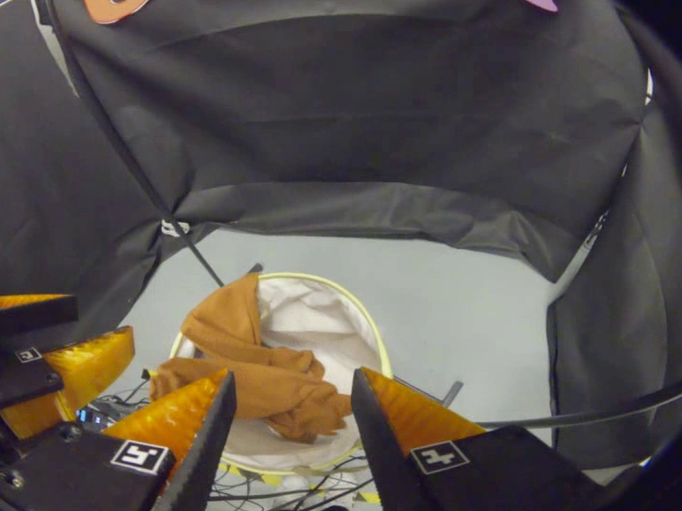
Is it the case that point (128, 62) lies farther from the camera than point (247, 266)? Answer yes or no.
no

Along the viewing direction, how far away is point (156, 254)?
1.026 m

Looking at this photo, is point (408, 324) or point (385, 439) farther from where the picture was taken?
point (408, 324)

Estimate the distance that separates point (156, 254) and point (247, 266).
0.389 m

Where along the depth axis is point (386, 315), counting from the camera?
0.943 m

